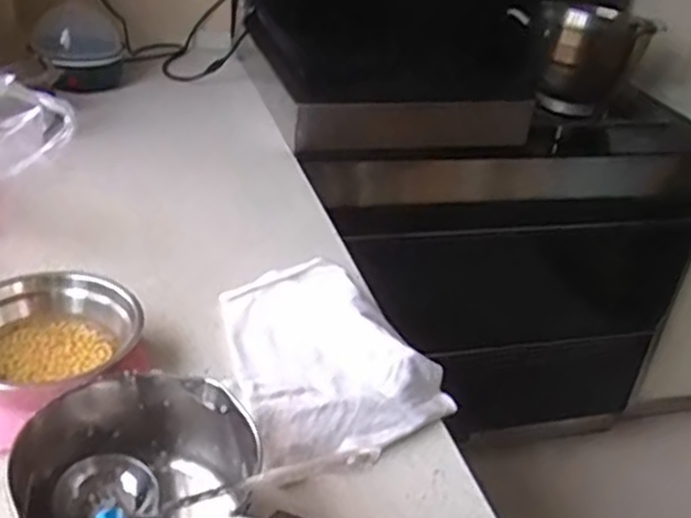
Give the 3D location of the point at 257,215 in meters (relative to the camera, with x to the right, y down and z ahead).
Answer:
(-0.123, -0.060, 1.053)

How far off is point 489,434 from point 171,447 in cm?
115.2

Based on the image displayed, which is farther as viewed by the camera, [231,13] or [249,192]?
[231,13]

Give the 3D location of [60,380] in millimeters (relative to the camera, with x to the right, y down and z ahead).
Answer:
(-251, 107, 664)

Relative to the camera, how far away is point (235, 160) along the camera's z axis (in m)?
1.17

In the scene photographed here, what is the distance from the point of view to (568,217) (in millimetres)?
1451

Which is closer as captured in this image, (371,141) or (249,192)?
(249,192)

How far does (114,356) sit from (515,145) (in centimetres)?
86.7

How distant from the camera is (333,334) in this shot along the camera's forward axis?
0.74 m

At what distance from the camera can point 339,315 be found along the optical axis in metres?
0.75

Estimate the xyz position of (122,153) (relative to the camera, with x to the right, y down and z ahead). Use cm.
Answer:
(-33.2, -15.7, 111.7)

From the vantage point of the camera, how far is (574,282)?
165.8 centimetres

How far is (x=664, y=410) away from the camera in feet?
6.34

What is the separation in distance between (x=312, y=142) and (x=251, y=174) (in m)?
0.26

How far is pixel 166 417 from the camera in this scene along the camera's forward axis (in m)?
0.59

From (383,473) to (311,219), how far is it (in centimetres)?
45.9

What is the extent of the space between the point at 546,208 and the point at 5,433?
1.05 metres

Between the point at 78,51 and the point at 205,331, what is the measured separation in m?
0.75

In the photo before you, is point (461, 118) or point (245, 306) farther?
point (461, 118)

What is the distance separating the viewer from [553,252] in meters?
1.63

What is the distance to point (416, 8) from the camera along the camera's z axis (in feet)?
4.90

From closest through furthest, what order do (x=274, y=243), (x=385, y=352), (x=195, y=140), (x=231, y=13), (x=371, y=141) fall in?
(x=385, y=352)
(x=274, y=243)
(x=195, y=140)
(x=371, y=141)
(x=231, y=13)

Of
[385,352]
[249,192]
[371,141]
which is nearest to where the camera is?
[385,352]
